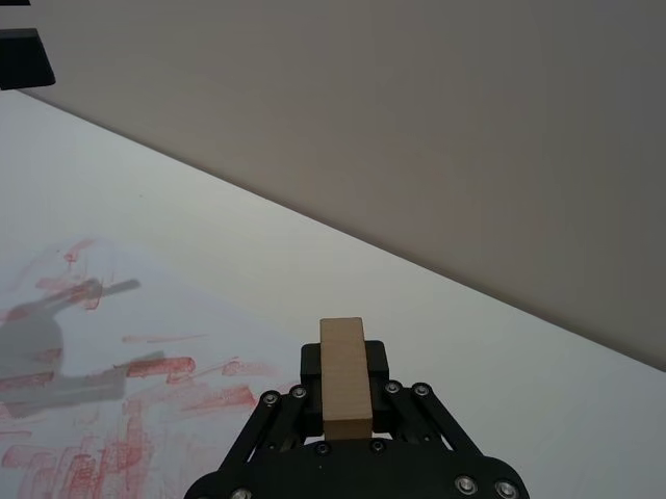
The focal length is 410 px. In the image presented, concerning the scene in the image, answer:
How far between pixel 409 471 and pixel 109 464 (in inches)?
7.54

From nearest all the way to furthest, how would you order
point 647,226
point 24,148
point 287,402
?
point 287,402, point 647,226, point 24,148

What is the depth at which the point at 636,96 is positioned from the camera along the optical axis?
24.7cm

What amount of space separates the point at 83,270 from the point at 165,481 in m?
0.21

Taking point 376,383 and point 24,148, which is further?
point 24,148

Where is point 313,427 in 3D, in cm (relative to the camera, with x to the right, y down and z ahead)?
(-0.6, 6.3, 14.5)

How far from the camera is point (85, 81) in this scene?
605mm

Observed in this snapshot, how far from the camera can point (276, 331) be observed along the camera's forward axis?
31.3cm

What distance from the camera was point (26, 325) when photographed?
0.29 m

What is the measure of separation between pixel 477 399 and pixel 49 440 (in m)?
0.26

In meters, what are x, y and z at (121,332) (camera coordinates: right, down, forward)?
(-0.151, 0.060, 0.296)

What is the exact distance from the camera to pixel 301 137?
0.42 meters

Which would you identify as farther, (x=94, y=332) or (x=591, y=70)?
(x=94, y=332)

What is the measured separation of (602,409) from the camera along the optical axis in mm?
278

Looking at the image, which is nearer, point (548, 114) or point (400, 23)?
point (548, 114)

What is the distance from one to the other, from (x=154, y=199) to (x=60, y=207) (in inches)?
3.56

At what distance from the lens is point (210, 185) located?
48.3 centimetres

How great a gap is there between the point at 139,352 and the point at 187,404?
0.06m

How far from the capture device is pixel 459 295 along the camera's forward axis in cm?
36.3

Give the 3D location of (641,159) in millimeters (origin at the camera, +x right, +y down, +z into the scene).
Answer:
(200, -58, 260)

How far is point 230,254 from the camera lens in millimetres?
383

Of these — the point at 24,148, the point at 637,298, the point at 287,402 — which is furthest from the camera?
the point at 24,148

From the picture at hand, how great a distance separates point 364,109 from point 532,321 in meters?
0.23
